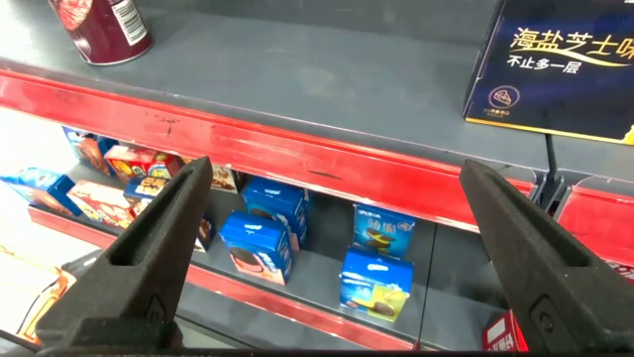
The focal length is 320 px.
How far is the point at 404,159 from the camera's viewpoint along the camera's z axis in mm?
209

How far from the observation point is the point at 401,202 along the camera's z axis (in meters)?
0.224

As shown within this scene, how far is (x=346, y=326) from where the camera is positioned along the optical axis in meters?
0.532

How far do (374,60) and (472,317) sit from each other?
0.442 meters

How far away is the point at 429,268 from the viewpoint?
564 millimetres

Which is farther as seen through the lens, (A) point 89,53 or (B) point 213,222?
(B) point 213,222

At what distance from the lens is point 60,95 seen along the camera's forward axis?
0.282 m

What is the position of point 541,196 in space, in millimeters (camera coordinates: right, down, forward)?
(138, 12, 198)

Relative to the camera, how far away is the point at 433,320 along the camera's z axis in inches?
20.25

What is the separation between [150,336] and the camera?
61 millimetres

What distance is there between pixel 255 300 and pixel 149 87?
427mm

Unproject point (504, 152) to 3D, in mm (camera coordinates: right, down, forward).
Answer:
(118, -16, 202)

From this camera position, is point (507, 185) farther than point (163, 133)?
No

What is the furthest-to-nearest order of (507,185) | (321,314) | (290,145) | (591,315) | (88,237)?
(88,237)
(321,314)
(290,145)
(507,185)
(591,315)

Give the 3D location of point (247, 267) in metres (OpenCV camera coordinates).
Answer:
(-0.110, 0.147, 0.541)

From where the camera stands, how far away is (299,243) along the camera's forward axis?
574mm

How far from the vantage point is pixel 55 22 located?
0.359 meters

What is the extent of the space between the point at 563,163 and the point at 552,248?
0.473 feet

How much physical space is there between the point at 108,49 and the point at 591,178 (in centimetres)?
36.0

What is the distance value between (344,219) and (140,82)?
1.431ft

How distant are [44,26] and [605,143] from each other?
512 millimetres

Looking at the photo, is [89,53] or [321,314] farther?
[321,314]

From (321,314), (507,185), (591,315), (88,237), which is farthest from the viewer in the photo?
(88,237)
